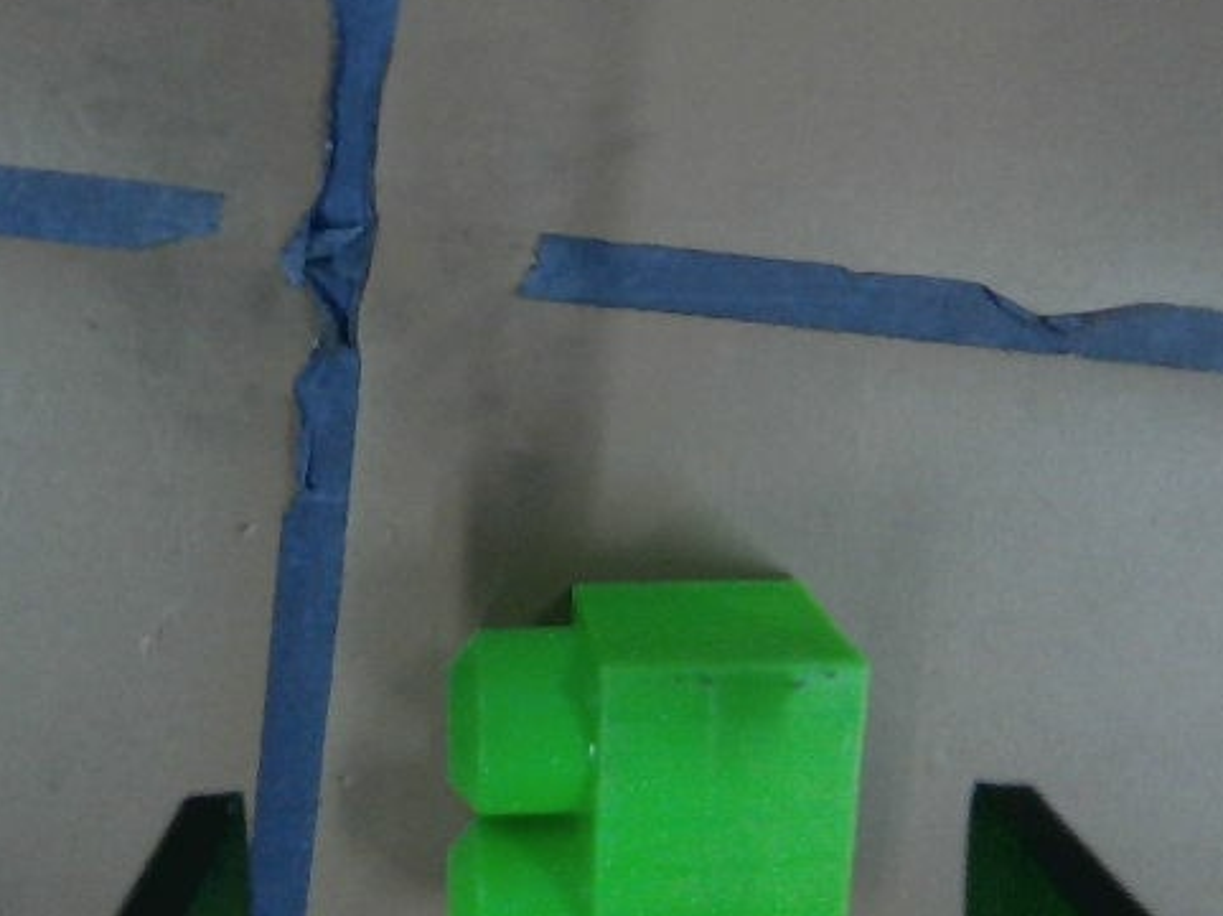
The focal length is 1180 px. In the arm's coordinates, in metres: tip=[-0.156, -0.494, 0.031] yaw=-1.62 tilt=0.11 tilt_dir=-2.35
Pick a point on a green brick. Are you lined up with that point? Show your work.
Green brick: at (713, 797)
Spot straight below the gripper: (601, 816)
Gap right in the picture ≈ 0.015 m
Gap up in the picture ≈ 0.002 m
Picture right, in the arm's axes = (cos(yaw), sin(yaw)) = (cos(-1.62), sin(-1.62)) = (-0.049, -0.999)
Picture up, in the arm's axes = (-sin(yaw), cos(yaw)) = (0.999, -0.049)
Move = gap right · picture right + gap up · picture up = 0.015 · (-0.049, -0.999) + 0.002 · (0.999, -0.049) = (0.001, -0.015) m
Goal = tip + move = (-0.156, -0.494) + (0.001, -0.015) = (-0.155, -0.509) m
Length of the move = √(0.001² + (-0.015)²) = 0.015 m
Lined up (within 0.02 m)? 0.015 < 0.02, so yes
